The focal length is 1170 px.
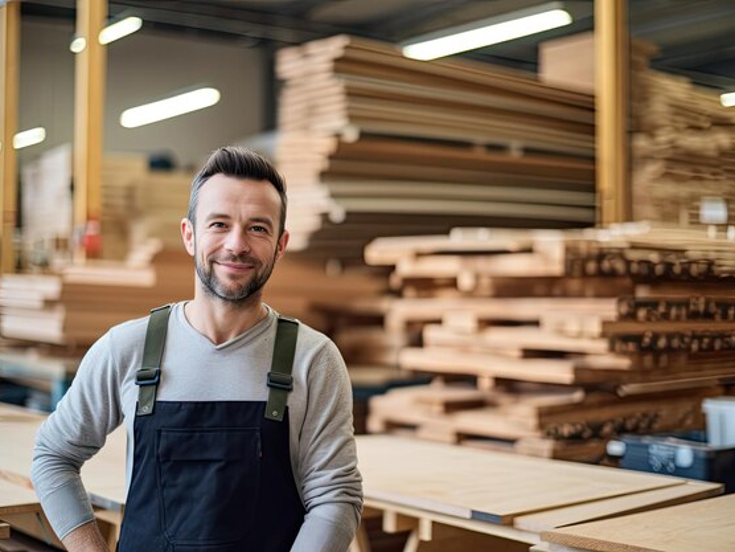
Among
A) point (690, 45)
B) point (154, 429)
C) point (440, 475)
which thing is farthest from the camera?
point (690, 45)

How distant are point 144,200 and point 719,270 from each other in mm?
6456

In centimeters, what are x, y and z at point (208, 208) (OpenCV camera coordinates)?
(-34, -14, 247)

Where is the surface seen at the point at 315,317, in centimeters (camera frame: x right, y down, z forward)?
(-31, 24, 686)

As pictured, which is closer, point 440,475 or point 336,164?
point 440,475

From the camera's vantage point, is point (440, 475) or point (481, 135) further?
point (481, 135)

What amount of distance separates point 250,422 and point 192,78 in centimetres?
1325

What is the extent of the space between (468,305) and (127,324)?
2.95 meters

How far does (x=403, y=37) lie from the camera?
25.7 feet

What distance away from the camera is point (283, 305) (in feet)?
21.9

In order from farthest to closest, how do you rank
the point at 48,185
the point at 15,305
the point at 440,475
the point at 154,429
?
the point at 48,185 → the point at 15,305 → the point at 440,475 → the point at 154,429

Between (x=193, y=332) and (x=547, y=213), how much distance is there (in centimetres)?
445

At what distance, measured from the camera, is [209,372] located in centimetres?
248

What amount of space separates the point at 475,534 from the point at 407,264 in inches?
76.3

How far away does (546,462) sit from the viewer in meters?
4.50

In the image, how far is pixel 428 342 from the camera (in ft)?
18.1

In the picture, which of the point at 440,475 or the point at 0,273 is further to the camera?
the point at 0,273

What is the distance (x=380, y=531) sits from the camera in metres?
5.20

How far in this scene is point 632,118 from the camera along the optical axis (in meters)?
5.52

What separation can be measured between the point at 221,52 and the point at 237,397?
13279 millimetres

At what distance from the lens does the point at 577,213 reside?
689 centimetres

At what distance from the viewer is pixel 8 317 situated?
602 cm

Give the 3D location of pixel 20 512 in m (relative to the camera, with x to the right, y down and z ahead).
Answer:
(-1.02, 0.70, 3.43)
